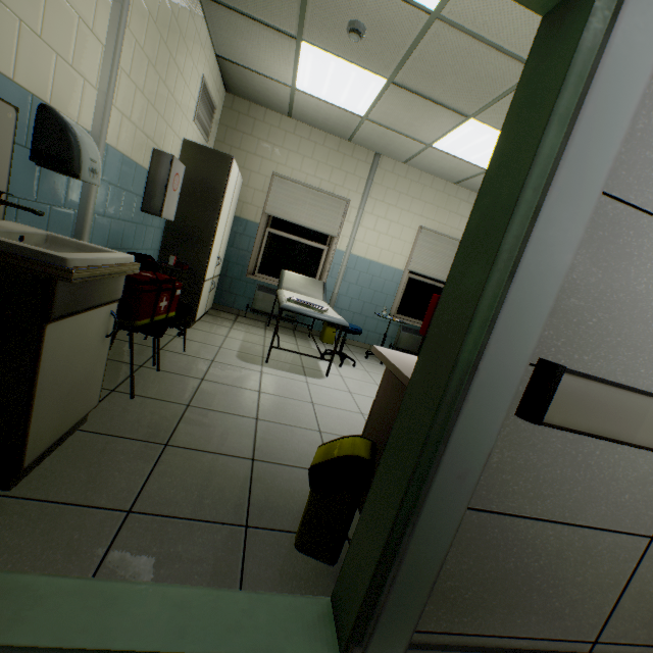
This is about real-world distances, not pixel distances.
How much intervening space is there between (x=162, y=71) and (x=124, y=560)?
11.6 ft

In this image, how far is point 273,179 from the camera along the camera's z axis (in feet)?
17.4

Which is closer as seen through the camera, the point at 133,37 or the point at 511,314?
the point at 511,314

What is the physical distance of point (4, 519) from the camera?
120 centimetres

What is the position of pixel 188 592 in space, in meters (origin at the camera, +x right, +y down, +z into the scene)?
(-0.48, 0.92, 1.12)

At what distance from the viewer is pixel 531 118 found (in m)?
0.85

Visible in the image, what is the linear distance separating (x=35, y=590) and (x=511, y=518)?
151cm

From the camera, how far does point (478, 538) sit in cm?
106

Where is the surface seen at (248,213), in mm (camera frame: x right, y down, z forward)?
(-1288, -1860, 5387)

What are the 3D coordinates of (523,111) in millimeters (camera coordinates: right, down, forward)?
(539, -586, 891)

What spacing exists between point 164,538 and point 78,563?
0.92 feet

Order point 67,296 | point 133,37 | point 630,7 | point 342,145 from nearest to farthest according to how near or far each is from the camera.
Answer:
point 630,7
point 67,296
point 133,37
point 342,145

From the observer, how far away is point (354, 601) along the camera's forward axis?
1.08 meters

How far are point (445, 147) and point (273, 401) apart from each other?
4.15 meters

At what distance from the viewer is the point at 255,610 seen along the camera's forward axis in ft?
3.72

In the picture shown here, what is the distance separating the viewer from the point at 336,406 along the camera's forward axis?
3.13 meters

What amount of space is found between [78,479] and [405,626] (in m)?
1.46

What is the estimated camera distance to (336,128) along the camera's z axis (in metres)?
5.00

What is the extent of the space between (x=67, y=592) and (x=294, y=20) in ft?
13.8

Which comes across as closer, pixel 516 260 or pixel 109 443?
pixel 516 260

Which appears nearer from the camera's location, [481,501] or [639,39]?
[639,39]

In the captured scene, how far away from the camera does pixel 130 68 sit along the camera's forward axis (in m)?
2.33

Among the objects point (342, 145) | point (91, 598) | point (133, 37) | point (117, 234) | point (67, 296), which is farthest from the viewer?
point (342, 145)
